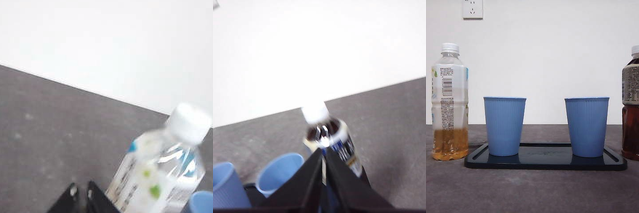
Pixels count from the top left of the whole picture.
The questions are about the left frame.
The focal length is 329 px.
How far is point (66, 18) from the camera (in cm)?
71.8
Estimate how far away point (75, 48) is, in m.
0.755
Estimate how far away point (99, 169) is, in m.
0.539
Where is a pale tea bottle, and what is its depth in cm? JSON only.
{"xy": [159, 171], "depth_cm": 25.4}
